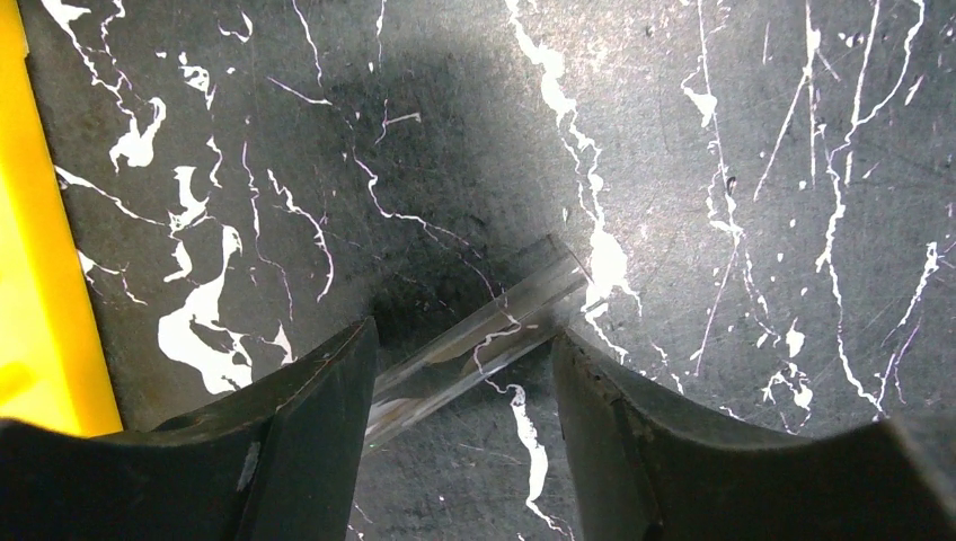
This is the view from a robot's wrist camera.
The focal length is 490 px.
> The gripper must shift which way to line up with the yellow holed rack at <54, 378>, left or right?
[A] left [B] right
[A]
